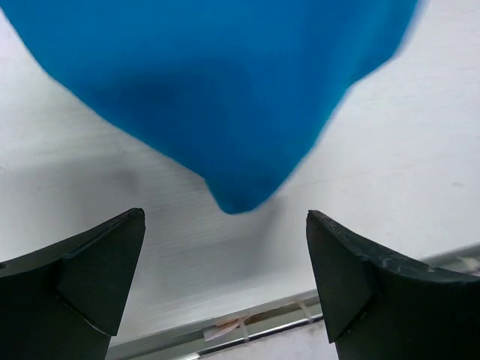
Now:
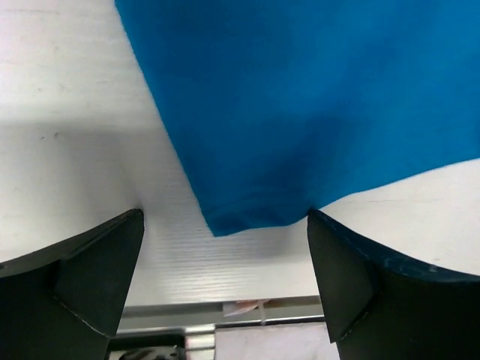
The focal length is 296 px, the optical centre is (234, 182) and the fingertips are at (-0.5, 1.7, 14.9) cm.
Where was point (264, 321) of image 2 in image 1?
[247, 337]
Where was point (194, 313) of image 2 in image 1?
[174, 346]
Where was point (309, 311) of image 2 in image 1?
[292, 318]
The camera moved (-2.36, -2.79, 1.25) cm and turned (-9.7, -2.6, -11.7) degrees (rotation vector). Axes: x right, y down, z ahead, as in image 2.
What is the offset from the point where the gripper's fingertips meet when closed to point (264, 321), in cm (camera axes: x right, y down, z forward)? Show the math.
Match in image 1: (247, 337)
Lens distortion: small
Without the rotation = (247, 337) rotated by (9.7, 2.6, 11.7) degrees = (234, 279)
Shift in y = 279 - 321 = -42 px
Pixels from centre = 279 - 182 = 97 px
Depth = (focal length × move down - pixels from centre × move ahead) / shift = (296 × (-2.79) - 97 × 1.25) / (-42) = (-825.84 - 121.25) / (-42) = -947.09 / (-42) = 22.5 cm
Right of the camera = (x - centre x) × depth / focal length = (264 - 234) × 22.5 / 296 = 2.3 cm
Down from the camera = (y - centre y) × depth / focal length = (321 - 182) × 22.5 / 296 = 10.6 cm
From the fingertips = (right, down, depth) - fingertips = (2.3, 10.6, 22.5) - (-0.5, 1.7, 14.9) = (2.8, 8.9, 7.6) cm
Is that point where the fingertips would close? no
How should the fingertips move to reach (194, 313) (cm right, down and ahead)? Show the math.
Match in image 1: (174, 346)
Lens distortion: small
Without the rotation = (174, 346) rotated by (9.7, 2.6, 11.7) degrees = (167, 272)
Shift in y = 272 - 313 = -41 px
Pixels from centre = 272 - 182 = 90 px
Depth = (focal length × move down - pixels from centre × move ahead) / shift = (296 × (-2.79) - 90 × 1.25) / (-41) = (-825.84 - 112.5) / (-41) = -938.34 / (-41) = 22.9 cm
Right of the camera = (x - centre x) × depth / focal length = (194 - 234) × 22.9 / 296 = -3.1 cm
Down from the camera = (y - centre y) × depth / focal length = (313 - 182) × 22.9 / 296 = 10.1 cm
From the fingertips = (right, down, depth) - fingertips = (-3.1, 10.1, 22.9) - (-0.5, 1.7, 14.9) = (-2.6, 8.4, 8.0) cm
Is that point where the fingertips would close? no
